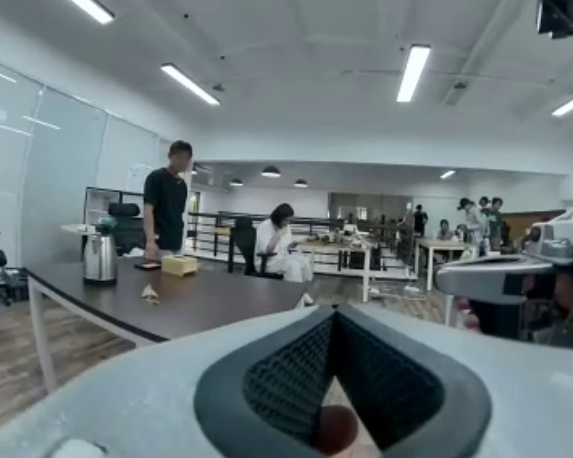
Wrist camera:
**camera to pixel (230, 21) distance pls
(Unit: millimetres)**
2857 millimetres

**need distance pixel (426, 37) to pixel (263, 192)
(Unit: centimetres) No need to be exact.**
503 centimetres

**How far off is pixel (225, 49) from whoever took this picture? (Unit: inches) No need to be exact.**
139 inches

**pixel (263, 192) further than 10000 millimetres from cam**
no

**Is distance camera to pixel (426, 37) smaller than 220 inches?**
yes

